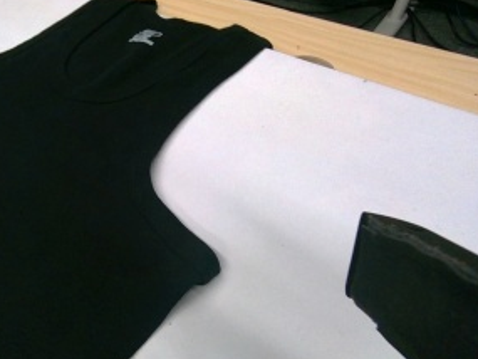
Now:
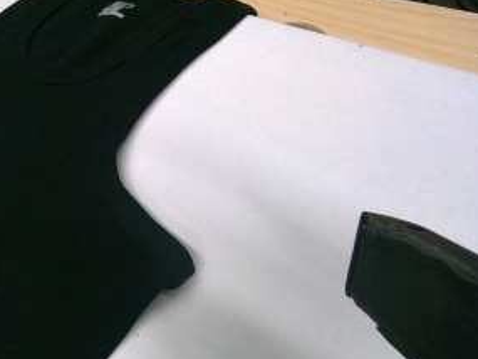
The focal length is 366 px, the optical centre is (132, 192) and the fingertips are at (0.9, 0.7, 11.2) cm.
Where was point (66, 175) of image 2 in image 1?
[105, 184]
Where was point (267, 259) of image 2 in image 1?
[279, 266]
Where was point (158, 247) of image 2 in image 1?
[189, 249]
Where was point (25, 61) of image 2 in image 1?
[64, 80]
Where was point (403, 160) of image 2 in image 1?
[400, 183]
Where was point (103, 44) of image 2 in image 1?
[135, 68]
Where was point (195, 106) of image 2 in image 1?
[219, 127]
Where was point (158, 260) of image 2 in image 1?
[189, 260]
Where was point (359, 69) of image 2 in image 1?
[364, 102]
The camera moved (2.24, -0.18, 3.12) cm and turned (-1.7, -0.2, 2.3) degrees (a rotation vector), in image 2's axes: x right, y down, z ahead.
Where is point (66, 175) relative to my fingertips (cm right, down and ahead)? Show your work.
In image 1: (105, 184)
Lens distortion: small
Without the rotation = (105, 184) rotated by (1.7, 0.2, -2.3) degrees = (106, 174)
Disparity in x = 106 - 66 = 40 px
Pixels from centre = 106 - 132 = -26 px
Depth = (focal length · move right - pixels from centre · move ahead) / disparity = (366 · 2.24 - (-26) · 3.12) / 40 = (819.84 - (-81.12)) / 40 = 900.96 / 40 = 22.5 cm
Right of the camera = (x - centre x) · depth / focal length = (66 - 132) · 22.5 / 366 = -4.1 cm
Down from the camera = (y - centre y) · depth / focal length = (175 - 192) · 22.5 / 366 = -1.0 cm
Offset = (right, down, depth) - fingertips = (-4.1, -1.0, 22.5) - (0.9, 0.7, 11.2) = (-5.0, -1.7, 11.3) cm
Between the fingers? no
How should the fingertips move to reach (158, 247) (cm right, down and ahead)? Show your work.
In image 1: (189, 249)
Lens distortion: small
Without the rotation = (189, 249) rotated by (1.7, 0.2, -2.3) degrees = (192, 236)
Disparity in x = 192 - 158 = 34 px
Pixels from centre = 192 - 132 = 60 px
Depth = (focal length · move right - pixels from centre · move ahead) / disparity = (366 · 2.24 - 60 · 3.12) / 34 = (819.84 - 187.2) / 34 = 632.64 / 34 = 18.6 cm
Right of the camera = (x - centre x) · depth / focal length = (158 - 132) · 18.6 / 366 = 1.3 cm
Down from the camera = (y - centre y) · depth / focal length = (247 - 192) · 18.6 / 366 = 2.8 cm
Offset = (right, down, depth) - fingertips = (1.3, 2.8, 18.6) - (0.9, 0.7, 11.2) = (0.4, 2.1, 7.4) cm
Between the fingers? no
